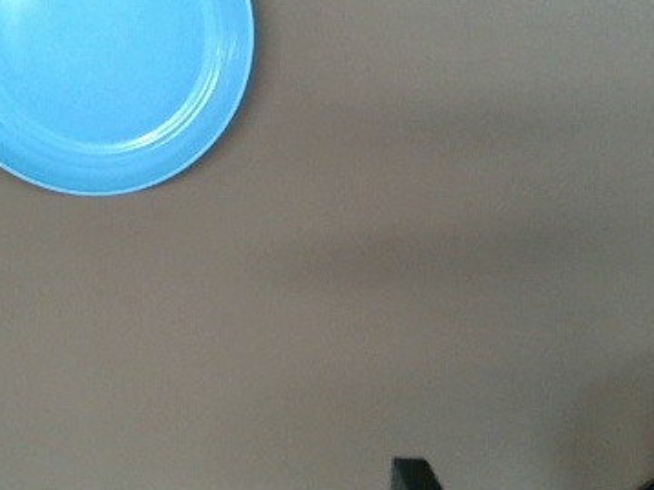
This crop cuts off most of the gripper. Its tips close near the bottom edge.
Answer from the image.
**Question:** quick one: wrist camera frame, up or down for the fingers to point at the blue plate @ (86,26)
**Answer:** up

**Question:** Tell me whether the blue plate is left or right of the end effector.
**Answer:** left

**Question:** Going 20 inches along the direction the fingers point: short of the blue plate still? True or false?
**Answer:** false

